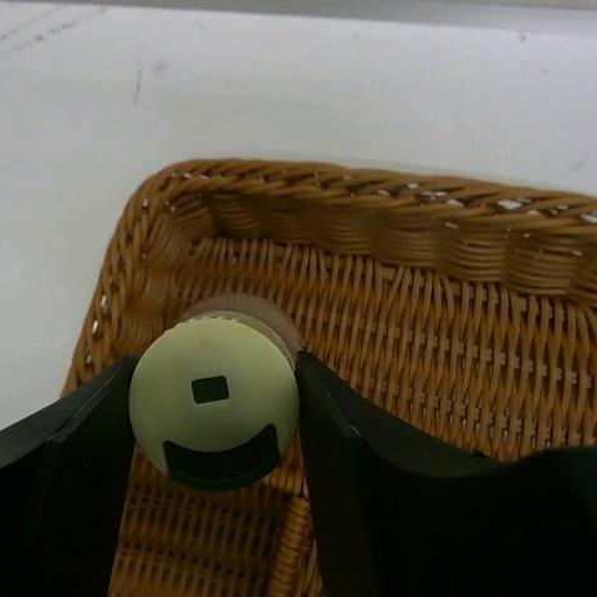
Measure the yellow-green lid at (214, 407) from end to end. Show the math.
Real size ≈ 4.5 cm
Endpoints: (214, 314), (214, 488)
Size in the image = 488 - 314 = 174 px
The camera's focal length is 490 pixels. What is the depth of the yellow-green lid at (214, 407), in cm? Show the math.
Distance = focal length × real size / size in the image = 490 × 4.5 / 174 = 12.7 cm
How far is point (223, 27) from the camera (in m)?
0.316
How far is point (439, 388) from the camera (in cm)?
22.5
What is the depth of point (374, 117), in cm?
27.7
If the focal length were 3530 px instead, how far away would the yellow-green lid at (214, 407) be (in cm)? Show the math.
Distance = focal length × real size / size in the image = 3530 × 4.5 / 174 = 91.3 cm
